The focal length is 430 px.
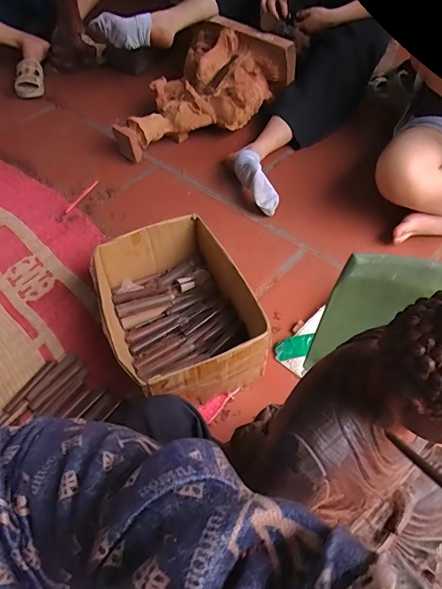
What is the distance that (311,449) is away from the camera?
18.8 centimetres

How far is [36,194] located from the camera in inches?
45.26

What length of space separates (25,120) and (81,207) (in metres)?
0.452

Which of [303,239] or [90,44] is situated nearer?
[303,239]

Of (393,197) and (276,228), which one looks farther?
(276,228)

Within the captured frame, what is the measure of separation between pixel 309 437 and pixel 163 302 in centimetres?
69.5

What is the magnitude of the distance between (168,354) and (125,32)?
0.926 m

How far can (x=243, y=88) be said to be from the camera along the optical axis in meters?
1.159

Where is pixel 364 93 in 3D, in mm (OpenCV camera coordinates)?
(438, -612, 1301)

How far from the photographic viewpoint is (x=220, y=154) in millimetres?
1221

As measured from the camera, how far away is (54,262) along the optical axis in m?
0.977

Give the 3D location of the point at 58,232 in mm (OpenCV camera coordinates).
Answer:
(-396, -152, 1044)

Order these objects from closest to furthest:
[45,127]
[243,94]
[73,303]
1. [73,303]
2. [243,94]
3. [45,127]

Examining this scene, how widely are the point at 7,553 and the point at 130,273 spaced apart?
2.406ft

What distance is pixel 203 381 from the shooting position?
704 mm

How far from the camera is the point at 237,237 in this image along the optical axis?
1005mm

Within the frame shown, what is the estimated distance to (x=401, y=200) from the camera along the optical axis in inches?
35.33

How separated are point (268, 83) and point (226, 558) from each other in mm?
1300

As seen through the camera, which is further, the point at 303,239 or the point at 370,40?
the point at 370,40

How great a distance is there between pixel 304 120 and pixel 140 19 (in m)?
0.522

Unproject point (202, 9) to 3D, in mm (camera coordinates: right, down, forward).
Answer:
(-52, -820, 1229)

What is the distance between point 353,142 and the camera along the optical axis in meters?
1.238

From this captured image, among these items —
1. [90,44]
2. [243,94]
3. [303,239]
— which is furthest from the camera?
[90,44]
